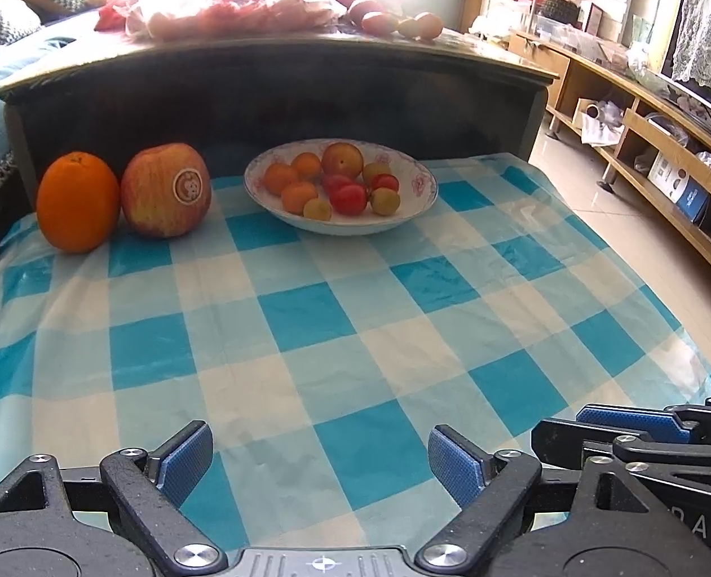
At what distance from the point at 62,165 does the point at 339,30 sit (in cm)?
31.9

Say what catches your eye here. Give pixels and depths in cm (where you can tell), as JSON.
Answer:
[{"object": "apple", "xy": [167, 190], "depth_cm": 29.8}, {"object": "bowl", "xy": [418, 202]}, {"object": "checked cloth", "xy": [291, 314], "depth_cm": 29.4}, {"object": "dark wooden board", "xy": [268, 106], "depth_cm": 40.4}]

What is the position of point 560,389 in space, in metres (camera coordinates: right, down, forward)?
(0.147, 0.068, 0.268)

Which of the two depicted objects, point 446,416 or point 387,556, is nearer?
point 387,556

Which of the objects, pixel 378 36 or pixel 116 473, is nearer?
pixel 116 473

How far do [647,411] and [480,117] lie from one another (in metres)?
0.433

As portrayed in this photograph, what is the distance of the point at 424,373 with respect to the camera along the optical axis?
0.269 m

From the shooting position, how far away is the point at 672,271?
3.102 ft

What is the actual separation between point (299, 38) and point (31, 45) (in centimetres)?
55.3

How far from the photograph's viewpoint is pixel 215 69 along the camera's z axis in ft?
1.177

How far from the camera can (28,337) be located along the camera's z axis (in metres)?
0.222

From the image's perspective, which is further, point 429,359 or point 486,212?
point 486,212

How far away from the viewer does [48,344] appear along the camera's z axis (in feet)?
0.738

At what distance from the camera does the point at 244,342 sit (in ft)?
0.882

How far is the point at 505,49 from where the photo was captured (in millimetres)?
1761

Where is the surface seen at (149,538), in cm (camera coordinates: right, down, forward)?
(-3.5, 4.2, 5.6)

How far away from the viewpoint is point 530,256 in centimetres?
37.9

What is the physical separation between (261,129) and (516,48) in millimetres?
1692
